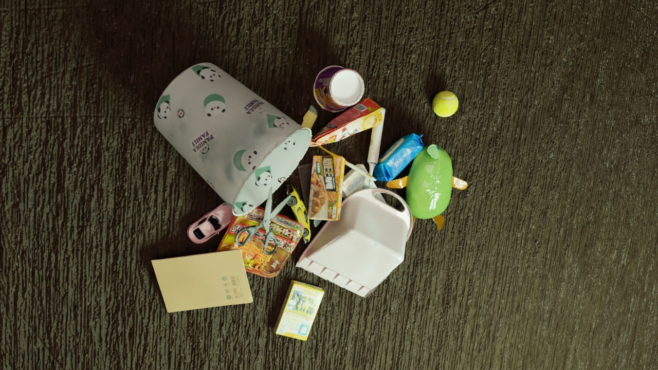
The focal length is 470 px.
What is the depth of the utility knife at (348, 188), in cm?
117.5
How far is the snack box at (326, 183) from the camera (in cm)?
112.7
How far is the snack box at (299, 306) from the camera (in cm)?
120.9
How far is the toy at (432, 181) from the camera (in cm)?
121.3
